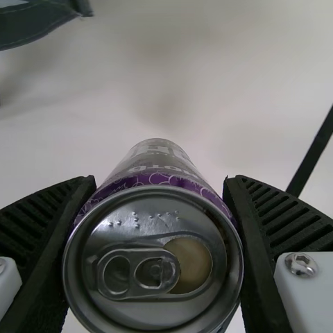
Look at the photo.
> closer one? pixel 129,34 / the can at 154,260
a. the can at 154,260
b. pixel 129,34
a.
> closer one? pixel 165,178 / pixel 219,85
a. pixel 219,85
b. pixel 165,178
b.
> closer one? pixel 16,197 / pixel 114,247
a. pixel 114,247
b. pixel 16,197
a.
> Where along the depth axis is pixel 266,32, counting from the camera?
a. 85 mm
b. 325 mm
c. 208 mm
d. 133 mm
b.
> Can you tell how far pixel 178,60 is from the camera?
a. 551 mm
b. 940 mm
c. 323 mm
c.
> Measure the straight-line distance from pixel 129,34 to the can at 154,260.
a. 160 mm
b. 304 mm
b.
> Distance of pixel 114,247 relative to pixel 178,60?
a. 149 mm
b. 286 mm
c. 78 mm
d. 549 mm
b.
